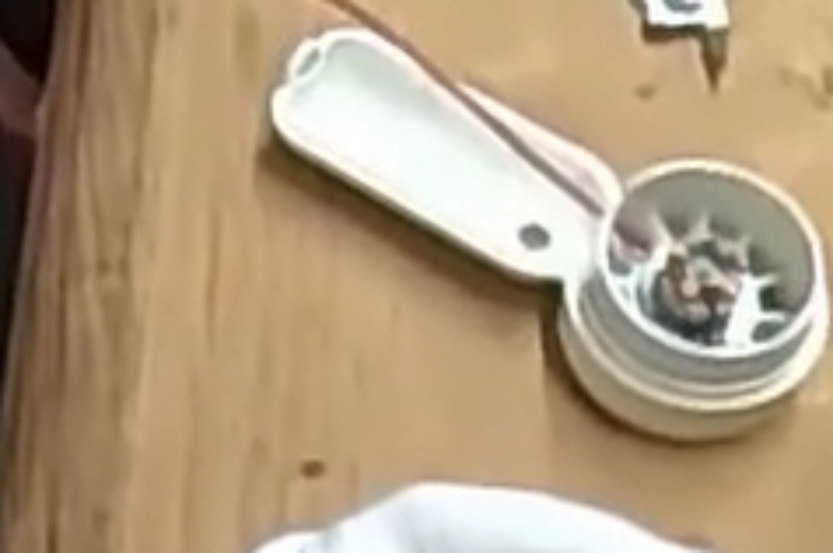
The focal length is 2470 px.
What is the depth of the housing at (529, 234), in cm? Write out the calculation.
Endpoints: (269, 126), (830, 333)
Real size ≈ 11.5 cm
Size in the image = sqrt((830 - 269)^2 + (333 - 126)^2) = 598 px
Depth = focal length * real size / size in the image = 2470 * 11.5 / 598 = 47.5 cm
